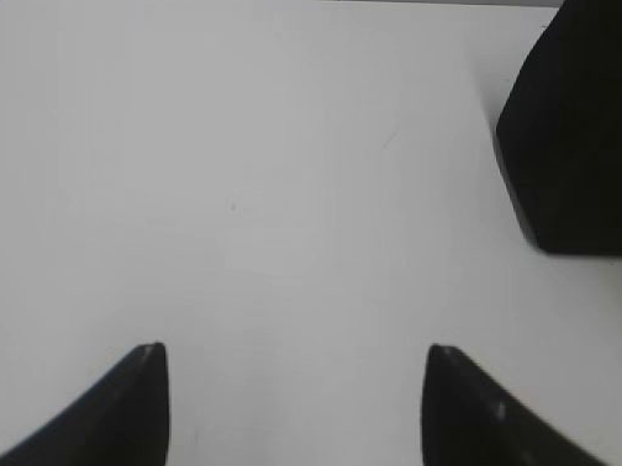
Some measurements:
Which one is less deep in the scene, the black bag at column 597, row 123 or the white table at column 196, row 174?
The black bag, I think.
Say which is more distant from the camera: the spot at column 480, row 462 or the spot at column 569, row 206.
It would be the spot at column 569, row 206.
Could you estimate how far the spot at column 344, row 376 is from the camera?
The spot at column 344, row 376 sits about 36.4 centimetres away.
